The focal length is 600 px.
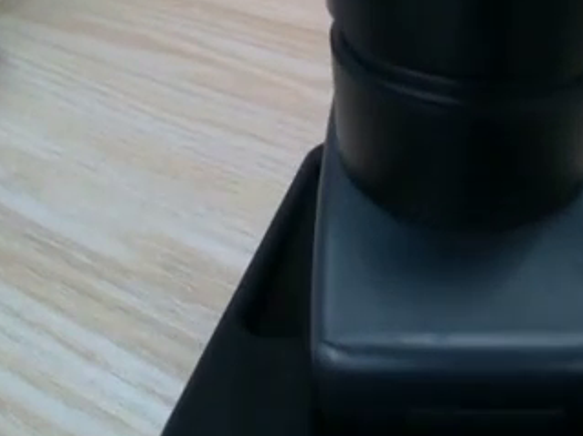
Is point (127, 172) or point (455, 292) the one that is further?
point (127, 172)

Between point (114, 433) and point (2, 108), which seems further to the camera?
point (2, 108)

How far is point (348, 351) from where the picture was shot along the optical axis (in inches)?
2.47

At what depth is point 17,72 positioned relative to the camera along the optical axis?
31.2cm

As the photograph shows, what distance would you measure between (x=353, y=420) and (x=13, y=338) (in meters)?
0.162

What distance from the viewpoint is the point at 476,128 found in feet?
0.191

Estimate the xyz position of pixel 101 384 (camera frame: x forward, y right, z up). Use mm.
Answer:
(185, -52, -47)

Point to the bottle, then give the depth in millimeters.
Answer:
[479, 201], 65 millimeters

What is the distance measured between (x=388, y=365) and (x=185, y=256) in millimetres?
157

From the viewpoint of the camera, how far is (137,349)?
0.625ft

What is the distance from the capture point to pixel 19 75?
0.311m

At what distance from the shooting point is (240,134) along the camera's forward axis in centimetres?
25.4

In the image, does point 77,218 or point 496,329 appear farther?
point 77,218

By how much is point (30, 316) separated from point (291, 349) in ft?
0.494

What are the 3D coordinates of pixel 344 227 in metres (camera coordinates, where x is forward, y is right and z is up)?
(0.072, 0.007, -0.001)

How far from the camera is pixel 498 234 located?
68 mm

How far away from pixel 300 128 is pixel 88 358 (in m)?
0.116

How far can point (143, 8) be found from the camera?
34.3cm
